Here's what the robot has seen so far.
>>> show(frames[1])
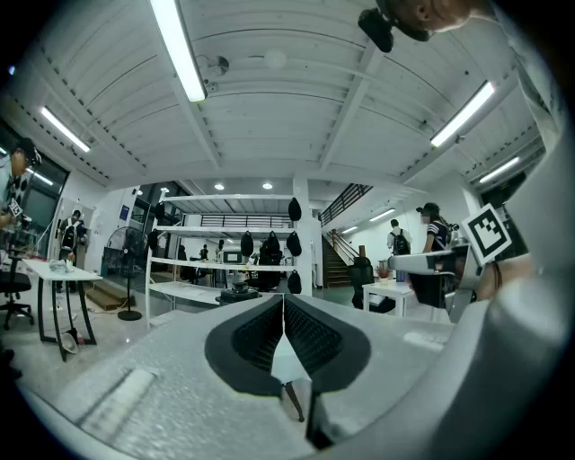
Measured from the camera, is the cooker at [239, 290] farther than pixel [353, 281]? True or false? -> False
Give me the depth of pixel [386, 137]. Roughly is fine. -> Roughly 1.6m
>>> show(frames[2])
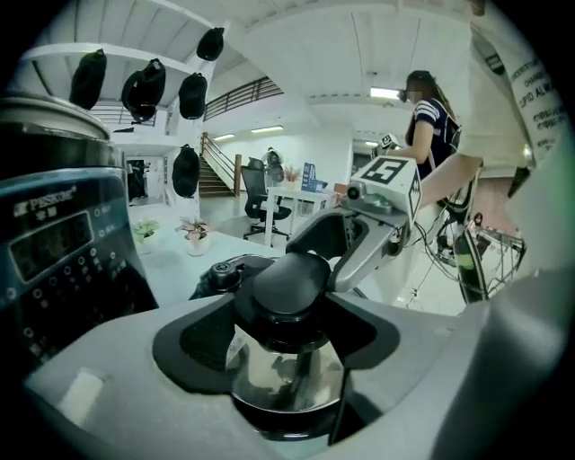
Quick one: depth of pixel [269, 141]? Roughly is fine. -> Roughly 4.2m
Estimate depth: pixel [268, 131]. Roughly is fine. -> Roughly 4.1m
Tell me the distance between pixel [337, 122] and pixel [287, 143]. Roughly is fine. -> Roughly 1.7m
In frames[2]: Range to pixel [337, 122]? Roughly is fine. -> Roughly 3.2m
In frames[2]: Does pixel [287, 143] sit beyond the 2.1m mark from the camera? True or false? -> True
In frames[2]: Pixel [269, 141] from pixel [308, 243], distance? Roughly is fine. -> Roughly 5.0m
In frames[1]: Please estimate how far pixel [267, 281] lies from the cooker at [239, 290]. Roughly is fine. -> Roughly 1.5m
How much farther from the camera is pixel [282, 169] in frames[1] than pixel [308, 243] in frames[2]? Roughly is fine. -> 2.2m
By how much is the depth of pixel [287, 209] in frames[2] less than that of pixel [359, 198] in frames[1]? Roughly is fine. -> 2.2m
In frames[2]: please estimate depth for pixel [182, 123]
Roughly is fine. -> Roughly 0.8m
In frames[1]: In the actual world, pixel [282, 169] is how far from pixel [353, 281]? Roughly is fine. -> Roughly 2.3m
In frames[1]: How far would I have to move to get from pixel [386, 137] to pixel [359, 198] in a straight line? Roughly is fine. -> Roughly 2.7m
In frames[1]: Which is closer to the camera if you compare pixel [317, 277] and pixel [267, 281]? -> Pixel [267, 281]
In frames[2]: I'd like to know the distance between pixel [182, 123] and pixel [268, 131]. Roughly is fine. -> Roughly 4.2m
